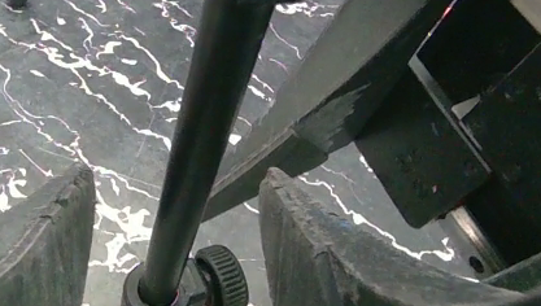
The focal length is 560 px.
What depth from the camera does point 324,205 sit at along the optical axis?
0.385 m

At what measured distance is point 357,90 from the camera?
160 millimetres

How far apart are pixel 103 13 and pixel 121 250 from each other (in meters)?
0.211

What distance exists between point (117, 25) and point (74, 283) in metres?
0.352

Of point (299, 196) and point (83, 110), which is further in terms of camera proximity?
point (83, 110)

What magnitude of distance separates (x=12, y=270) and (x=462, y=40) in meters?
0.136

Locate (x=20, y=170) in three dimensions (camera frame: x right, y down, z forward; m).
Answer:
(-0.157, 0.012, 0.336)

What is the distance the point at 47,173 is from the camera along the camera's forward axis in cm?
34.1

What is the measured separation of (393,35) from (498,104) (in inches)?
1.29

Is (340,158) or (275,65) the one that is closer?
(340,158)

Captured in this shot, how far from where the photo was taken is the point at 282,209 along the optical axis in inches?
4.46

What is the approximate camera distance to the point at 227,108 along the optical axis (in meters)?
0.097

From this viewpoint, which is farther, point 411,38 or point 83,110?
point 83,110

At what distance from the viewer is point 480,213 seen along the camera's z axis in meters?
0.173

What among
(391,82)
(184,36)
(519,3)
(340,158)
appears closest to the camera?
(519,3)

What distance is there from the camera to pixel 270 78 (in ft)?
1.450

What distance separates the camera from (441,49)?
17.1 centimetres

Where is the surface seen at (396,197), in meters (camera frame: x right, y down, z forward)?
(0.042, 0.015, 0.202)

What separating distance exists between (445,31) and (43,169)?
264 mm

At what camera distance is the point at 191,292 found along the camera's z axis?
0.547 feet

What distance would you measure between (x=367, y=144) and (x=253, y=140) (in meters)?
0.055

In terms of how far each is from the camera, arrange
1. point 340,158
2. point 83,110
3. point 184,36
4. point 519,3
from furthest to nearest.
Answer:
point 184,36, point 340,158, point 83,110, point 519,3

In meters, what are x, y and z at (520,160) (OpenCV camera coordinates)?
(0.063, 0.001, 0.154)
